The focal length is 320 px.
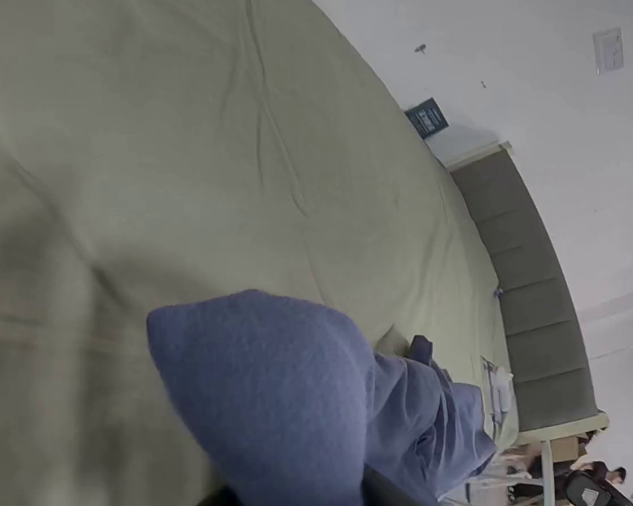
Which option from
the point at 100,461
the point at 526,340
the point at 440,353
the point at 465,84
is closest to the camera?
the point at 100,461

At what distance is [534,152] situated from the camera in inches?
53.51

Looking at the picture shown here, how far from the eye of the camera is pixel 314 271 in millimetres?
246

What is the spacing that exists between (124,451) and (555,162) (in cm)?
196.2

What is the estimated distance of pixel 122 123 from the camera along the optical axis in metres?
0.155

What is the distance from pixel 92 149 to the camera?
135 millimetres

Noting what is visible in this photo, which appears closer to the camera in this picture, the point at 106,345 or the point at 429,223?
the point at 106,345

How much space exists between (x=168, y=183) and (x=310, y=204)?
136 millimetres

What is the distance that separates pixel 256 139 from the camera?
251mm

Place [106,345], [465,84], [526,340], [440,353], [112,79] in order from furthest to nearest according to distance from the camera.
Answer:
1. [465,84]
2. [526,340]
3. [440,353]
4. [112,79]
5. [106,345]

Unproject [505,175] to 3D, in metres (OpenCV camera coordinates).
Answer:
(0.791, -0.354, 1.210)

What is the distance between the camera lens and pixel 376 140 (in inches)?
21.40

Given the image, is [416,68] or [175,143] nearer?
[175,143]

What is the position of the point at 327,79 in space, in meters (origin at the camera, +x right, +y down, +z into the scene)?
(0.018, -0.282, 0.480)

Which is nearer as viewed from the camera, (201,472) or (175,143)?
(201,472)

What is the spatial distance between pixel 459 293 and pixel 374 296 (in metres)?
0.429

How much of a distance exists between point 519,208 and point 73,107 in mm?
1356

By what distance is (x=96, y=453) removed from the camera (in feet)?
0.290

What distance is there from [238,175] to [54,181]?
0.401 ft

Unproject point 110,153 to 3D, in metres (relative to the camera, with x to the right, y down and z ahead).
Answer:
(-0.106, -0.056, 0.144)

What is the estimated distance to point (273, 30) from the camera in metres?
0.395

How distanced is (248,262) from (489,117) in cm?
143.8

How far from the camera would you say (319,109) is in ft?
1.276
